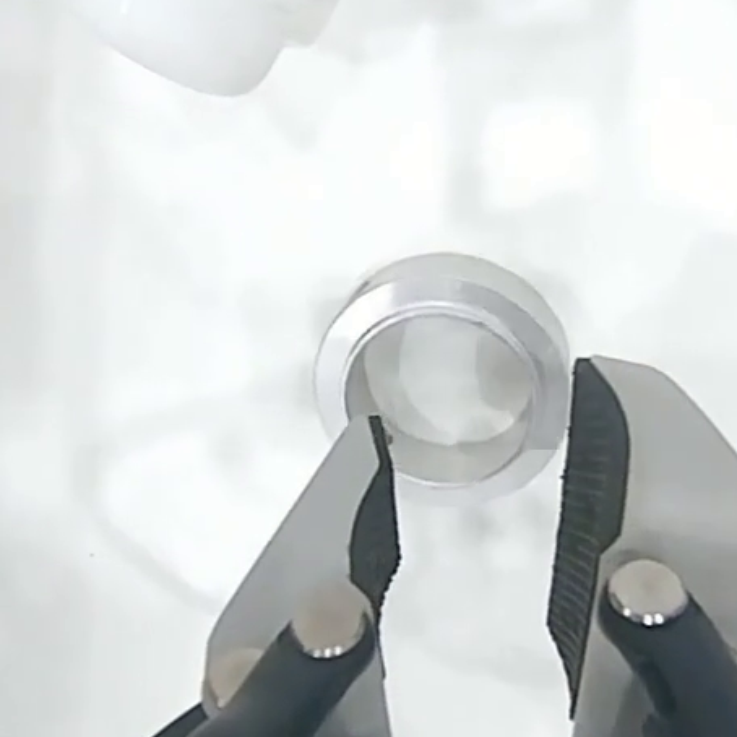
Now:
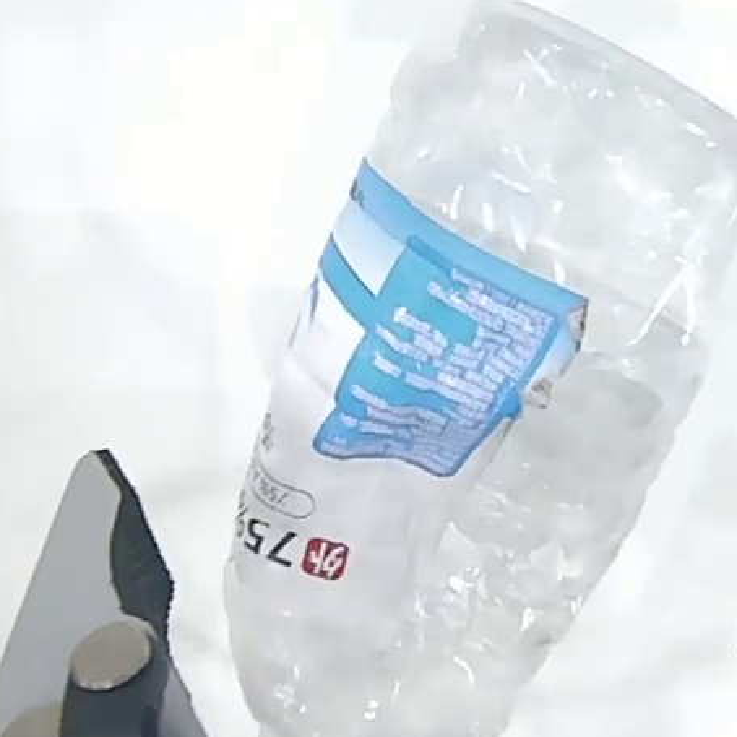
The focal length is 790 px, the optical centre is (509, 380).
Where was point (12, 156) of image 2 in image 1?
out of view
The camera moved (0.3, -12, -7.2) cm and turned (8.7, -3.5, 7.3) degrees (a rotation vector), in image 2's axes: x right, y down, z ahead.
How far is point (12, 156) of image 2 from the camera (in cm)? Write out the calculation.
Match in image 1: out of view, so can't triangulate
Depth by eye ≈ 16.8 cm
